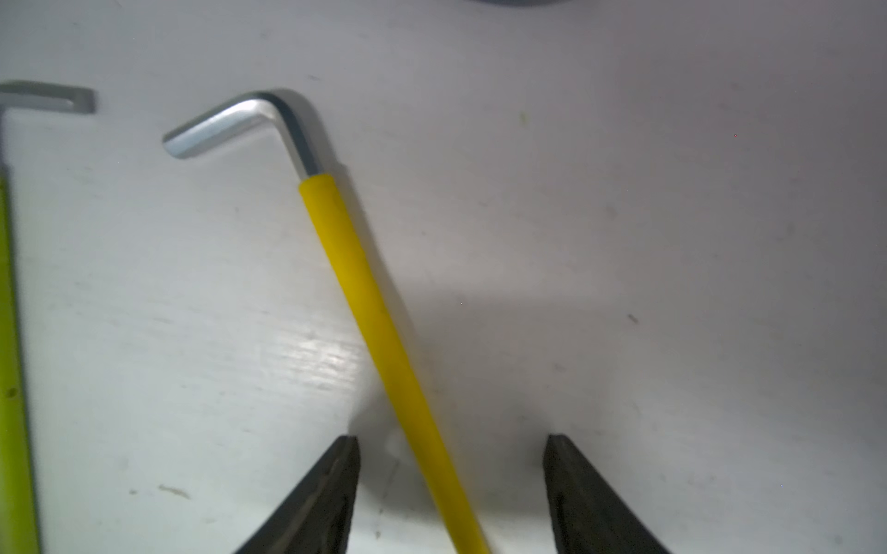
Question: The yellow-sleeved hex key @ column 364, row 297: how do the jaws need to move on all three axes to get there in inches?
Answer: 1 left, 2 up, 0 forward

